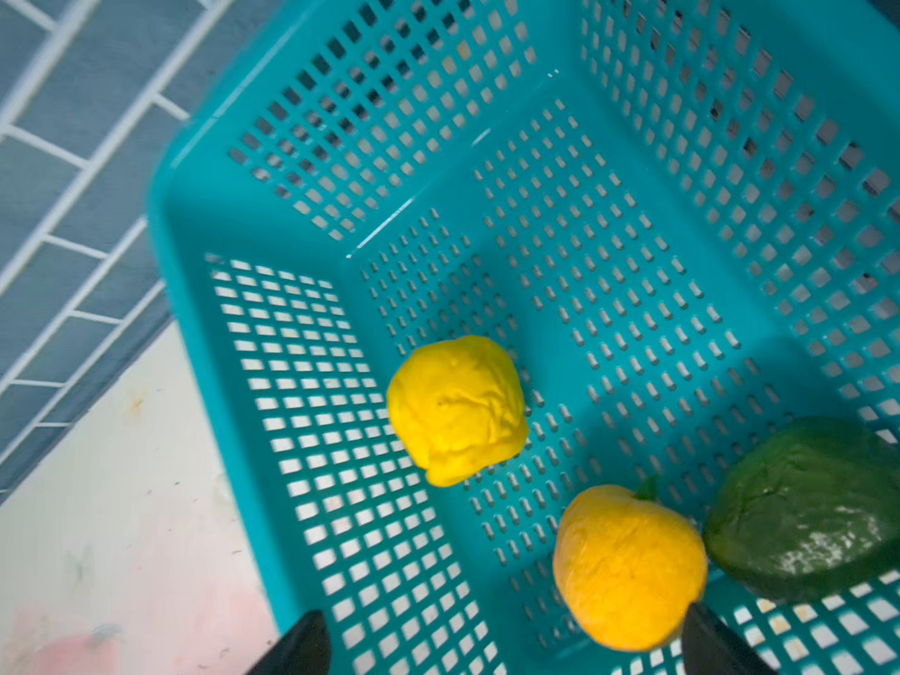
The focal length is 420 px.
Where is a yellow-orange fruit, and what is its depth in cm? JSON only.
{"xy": [628, 567], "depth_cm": 14.4}
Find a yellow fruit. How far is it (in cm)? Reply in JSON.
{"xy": [458, 410], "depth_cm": 19.0}
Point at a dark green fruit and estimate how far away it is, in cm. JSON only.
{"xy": [815, 509], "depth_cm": 14.7}
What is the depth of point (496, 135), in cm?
26.5
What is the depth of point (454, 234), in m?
0.270
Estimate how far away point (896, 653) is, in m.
0.132
